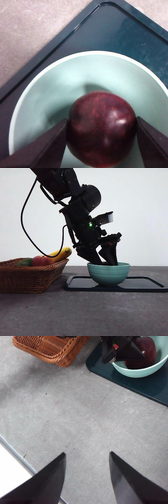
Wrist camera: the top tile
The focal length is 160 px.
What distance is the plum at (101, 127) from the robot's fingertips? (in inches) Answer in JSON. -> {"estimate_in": 0.7}
